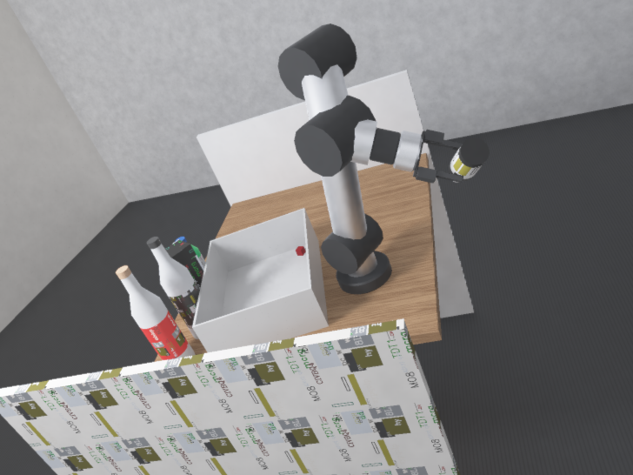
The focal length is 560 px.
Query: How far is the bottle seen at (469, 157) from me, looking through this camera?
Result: ~98 cm
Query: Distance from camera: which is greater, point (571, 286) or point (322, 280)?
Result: point (571, 286)
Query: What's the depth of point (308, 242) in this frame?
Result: ~148 cm
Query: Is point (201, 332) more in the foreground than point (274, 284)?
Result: yes
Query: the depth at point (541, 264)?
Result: ~238 cm
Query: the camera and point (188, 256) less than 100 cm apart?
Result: no
